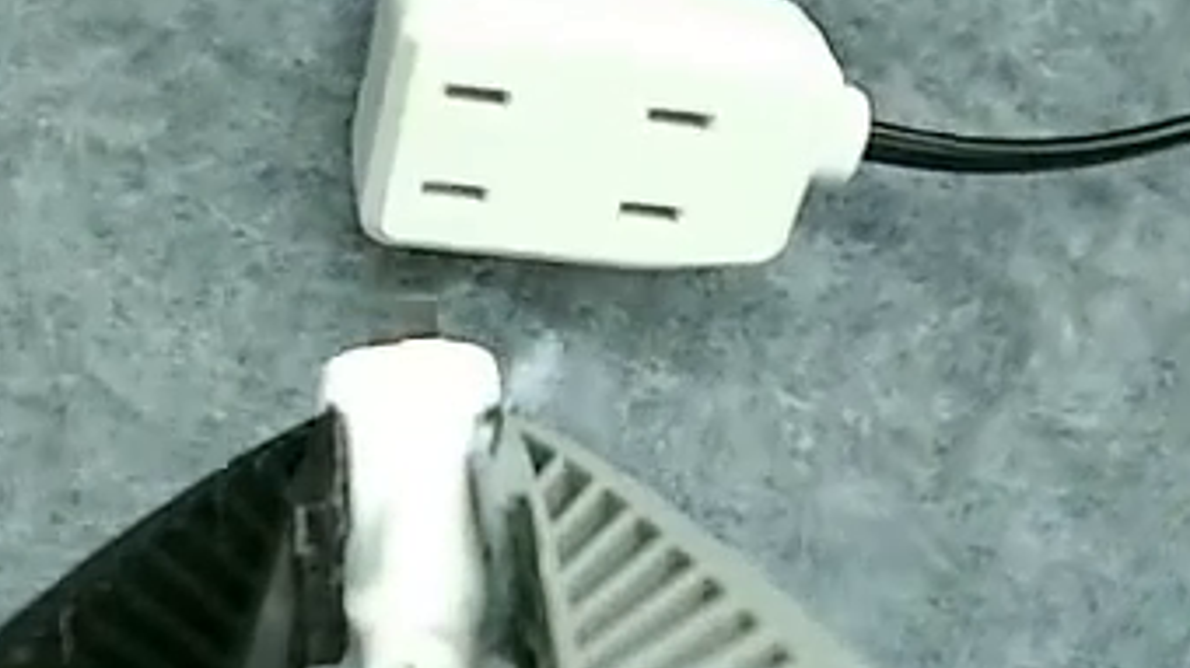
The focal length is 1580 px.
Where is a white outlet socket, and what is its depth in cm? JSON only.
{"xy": [600, 106], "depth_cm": 16.6}
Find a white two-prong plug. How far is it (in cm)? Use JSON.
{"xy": [404, 529], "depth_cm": 12.9}
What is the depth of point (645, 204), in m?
0.173
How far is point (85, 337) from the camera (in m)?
0.184
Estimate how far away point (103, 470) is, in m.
0.188
